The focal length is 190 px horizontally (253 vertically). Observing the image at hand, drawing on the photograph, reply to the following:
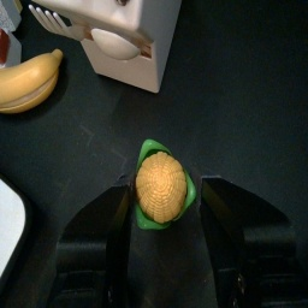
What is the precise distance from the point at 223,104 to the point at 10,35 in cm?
24.1

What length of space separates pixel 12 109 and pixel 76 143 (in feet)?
0.23

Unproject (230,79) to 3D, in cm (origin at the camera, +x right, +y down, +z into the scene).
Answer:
(8.1, -5.9, 20.2)

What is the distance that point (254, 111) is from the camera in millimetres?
194

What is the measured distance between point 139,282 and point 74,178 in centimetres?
10.0

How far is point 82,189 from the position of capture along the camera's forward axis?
0.633 feet

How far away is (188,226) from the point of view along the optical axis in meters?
0.18

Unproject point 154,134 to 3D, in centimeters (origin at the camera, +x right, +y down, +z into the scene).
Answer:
(0.0, -1.5, 19.8)

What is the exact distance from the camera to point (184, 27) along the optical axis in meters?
0.22

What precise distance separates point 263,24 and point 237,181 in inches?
5.49

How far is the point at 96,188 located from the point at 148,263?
0.07 m

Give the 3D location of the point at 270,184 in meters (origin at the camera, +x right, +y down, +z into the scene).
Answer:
(0.110, 0.023, 0.179)

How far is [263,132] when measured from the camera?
189 mm

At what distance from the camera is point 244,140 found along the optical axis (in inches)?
7.44

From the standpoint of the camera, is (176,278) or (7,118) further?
(7,118)

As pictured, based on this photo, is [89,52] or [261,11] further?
[261,11]

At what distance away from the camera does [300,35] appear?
0.21 m

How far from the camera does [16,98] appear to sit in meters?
0.19

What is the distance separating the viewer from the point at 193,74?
20.7cm

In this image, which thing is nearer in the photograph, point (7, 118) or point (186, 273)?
point (186, 273)

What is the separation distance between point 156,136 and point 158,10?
0.295ft
